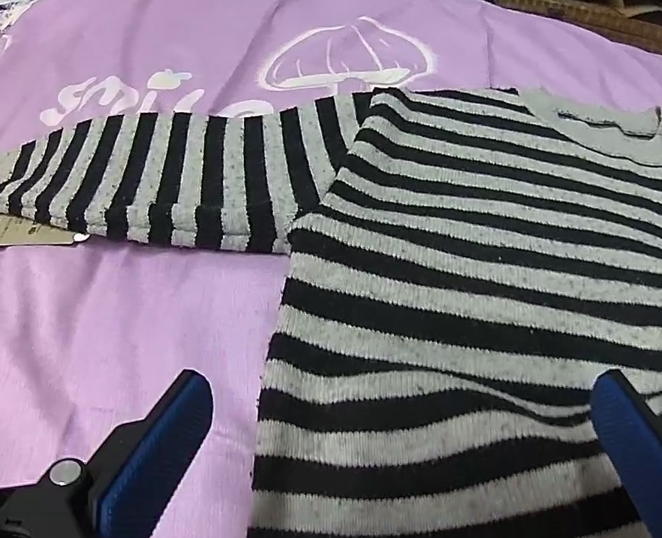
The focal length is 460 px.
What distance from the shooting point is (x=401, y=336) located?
20.8cm

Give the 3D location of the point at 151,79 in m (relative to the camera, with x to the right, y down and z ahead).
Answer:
(-0.165, -0.164, 0.365)

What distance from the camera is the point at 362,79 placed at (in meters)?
0.380

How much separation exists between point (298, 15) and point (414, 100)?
20.0 cm

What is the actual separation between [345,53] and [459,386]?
1.103 feet

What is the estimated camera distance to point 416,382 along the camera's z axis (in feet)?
0.602

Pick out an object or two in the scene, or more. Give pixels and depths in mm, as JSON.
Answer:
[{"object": "purple printed bedsheet", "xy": [106, 325], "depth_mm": 225}, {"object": "small black-and-grey striped knit sweater", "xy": [527, 280], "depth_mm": 225}, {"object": "small paper tag", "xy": [31, 235], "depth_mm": 248}]

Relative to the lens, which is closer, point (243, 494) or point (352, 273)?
point (243, 494)

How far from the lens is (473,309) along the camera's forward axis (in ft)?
0.692

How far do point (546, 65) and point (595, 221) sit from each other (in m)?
0.200

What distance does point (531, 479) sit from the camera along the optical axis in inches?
5.47

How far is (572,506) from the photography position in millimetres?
127

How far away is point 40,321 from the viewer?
218 mm

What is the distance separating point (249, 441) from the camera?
187 mm

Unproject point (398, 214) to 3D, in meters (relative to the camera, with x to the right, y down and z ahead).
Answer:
(0.038, -0.031, 0.258)

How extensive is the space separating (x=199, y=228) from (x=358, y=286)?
3.65 inches

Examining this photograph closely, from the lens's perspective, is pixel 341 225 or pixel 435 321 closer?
pixel 435 321
